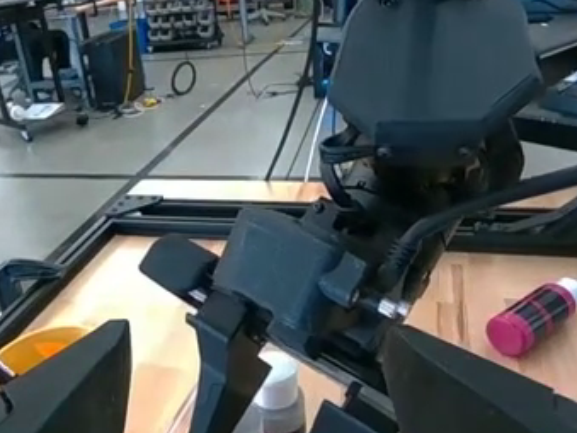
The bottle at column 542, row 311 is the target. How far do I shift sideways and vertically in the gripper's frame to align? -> Shift 10.1 inches right and 5.6 inches down.
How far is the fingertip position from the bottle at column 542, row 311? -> That's about 16.5 inches.
